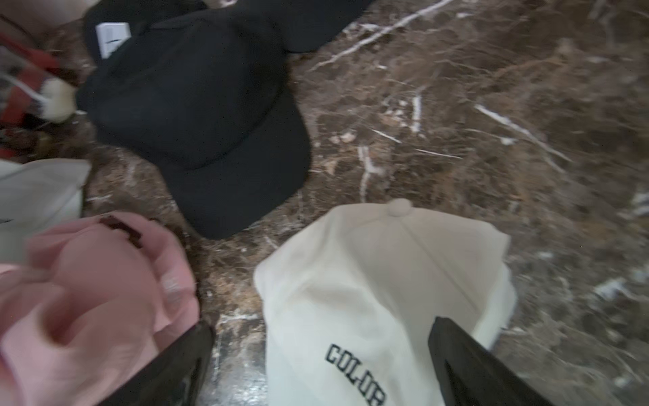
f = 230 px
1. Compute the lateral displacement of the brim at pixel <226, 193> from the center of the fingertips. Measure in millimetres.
104 mm to the left
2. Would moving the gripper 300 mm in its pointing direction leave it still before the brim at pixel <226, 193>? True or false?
false
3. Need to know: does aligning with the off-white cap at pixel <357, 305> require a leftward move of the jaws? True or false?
false
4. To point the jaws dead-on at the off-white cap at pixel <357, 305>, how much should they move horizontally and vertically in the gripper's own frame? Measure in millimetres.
24 mm to the right; 50 mm down
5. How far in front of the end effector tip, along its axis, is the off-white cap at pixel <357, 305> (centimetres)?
5.5 cm
